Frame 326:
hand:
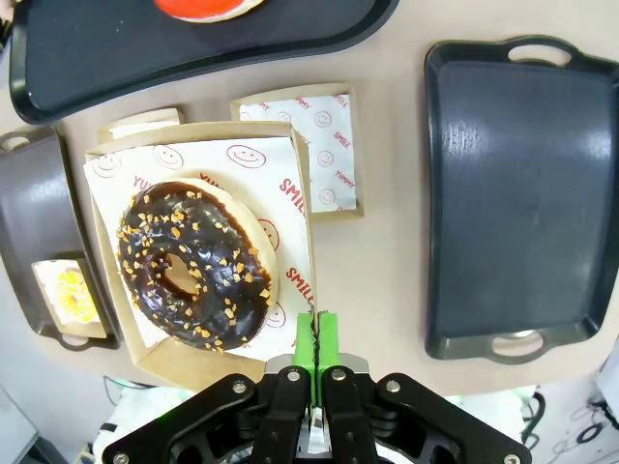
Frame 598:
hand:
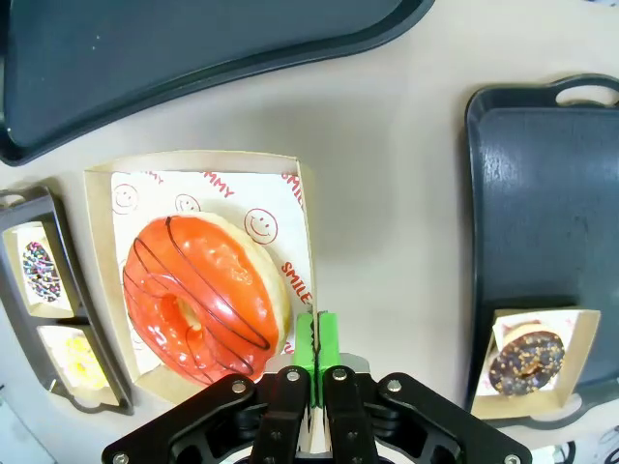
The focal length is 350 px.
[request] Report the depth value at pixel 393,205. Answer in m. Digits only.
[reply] 0.323
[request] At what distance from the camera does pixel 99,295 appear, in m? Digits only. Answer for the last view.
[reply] 0.426
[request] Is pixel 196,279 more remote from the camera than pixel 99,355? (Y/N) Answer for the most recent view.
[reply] N
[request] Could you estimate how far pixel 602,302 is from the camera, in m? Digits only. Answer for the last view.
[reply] 0.303
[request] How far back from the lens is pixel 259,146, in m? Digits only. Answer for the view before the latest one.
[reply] 0.130
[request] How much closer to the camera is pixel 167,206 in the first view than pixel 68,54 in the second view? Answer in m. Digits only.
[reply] 0.189
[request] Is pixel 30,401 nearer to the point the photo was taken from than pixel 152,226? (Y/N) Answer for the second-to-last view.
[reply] N
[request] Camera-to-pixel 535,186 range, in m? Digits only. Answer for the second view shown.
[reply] 0.285
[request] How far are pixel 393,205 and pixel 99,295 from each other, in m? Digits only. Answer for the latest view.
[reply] 0.403
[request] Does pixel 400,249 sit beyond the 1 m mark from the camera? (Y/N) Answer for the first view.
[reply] N
